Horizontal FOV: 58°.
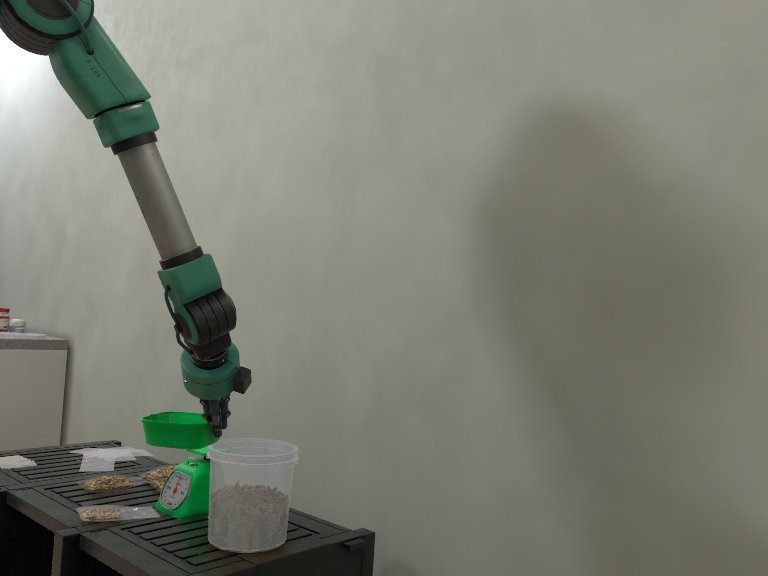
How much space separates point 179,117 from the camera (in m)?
2.37

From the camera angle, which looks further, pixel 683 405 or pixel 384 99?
pixel 384 99

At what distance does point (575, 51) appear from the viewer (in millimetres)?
1389

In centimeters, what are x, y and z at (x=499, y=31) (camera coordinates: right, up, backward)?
(25.4, 56.5, -151.5)

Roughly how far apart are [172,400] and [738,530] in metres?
1.72

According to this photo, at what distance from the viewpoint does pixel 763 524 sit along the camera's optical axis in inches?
43.64

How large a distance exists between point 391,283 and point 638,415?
0.66 metres

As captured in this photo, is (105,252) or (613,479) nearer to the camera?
(613,479)

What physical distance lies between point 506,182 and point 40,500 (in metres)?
1.28

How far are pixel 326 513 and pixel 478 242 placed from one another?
2.651 feet

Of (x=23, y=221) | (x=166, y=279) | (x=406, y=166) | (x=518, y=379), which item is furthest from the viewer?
(x=23, y=221)

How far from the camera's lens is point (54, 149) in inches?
120.04

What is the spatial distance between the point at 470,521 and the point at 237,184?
122.3cm

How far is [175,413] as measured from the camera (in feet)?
4.61

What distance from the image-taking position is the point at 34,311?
10.079 feet

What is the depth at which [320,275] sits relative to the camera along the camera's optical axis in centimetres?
184.4

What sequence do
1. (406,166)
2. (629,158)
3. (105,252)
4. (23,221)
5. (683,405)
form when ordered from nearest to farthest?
1. (683,405)
2. (629,158)
3. (406,166)
4. (105,252)
5. (23,221)

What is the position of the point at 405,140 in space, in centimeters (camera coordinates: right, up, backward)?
(5.2, 35.9, -167.6)

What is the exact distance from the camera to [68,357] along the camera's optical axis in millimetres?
2815

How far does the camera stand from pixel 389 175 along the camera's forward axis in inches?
67.04

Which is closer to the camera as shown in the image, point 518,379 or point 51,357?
point 518,379

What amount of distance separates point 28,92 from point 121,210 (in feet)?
3.88

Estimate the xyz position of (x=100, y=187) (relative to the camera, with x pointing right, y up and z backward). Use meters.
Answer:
(-1.125, 0.399, -2.730)
